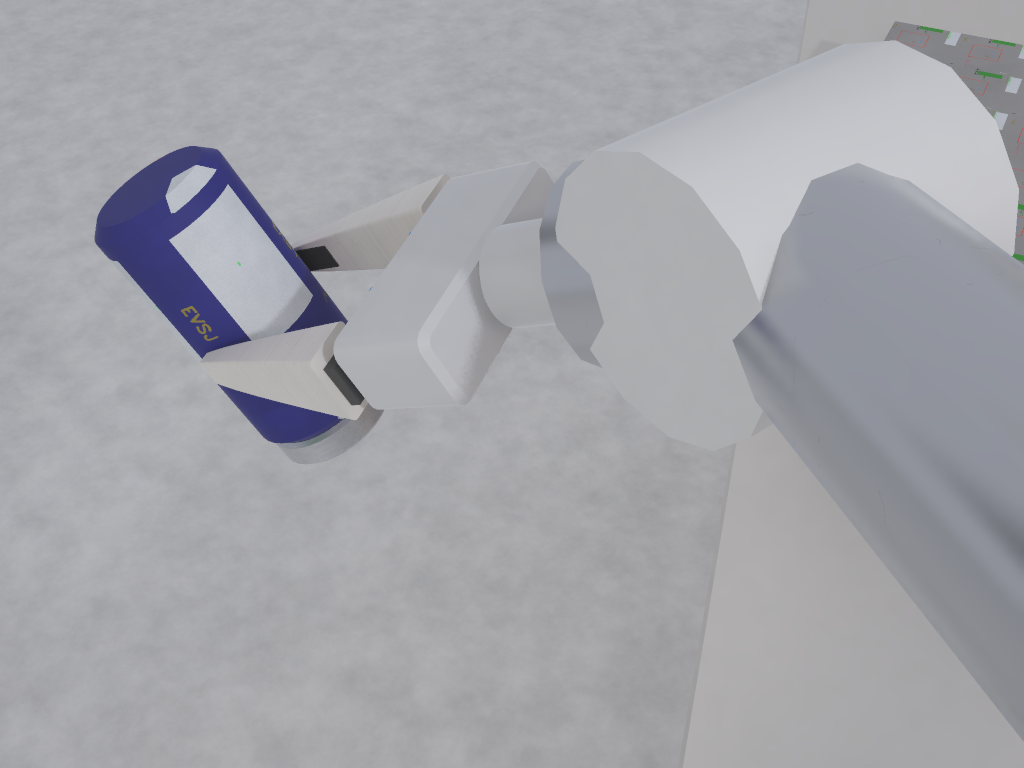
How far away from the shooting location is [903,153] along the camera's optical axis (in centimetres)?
36.3

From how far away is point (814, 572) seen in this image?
1.971 ft

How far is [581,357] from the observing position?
0.430 metres

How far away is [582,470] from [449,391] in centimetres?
145.7

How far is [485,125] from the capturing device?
265.0cm

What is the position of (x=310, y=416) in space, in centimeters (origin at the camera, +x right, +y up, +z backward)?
(-9.3, -1.5, -56.5)

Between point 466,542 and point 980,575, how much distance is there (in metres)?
1.564

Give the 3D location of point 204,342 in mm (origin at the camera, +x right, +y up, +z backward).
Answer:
(-135, 18, -541)

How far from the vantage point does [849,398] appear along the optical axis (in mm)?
295

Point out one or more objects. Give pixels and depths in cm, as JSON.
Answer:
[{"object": "jar", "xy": [223, 282], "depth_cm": 52.4}]

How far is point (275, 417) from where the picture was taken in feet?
1.856

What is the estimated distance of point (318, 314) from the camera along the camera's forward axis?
1.830 feet

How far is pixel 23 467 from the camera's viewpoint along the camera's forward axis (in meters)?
1.926

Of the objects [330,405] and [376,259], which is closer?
[330,405]

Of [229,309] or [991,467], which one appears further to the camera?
[229,309]

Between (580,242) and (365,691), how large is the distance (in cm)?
131.0

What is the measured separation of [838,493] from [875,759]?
26.5 centimetres

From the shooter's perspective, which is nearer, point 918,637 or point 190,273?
point 190,273
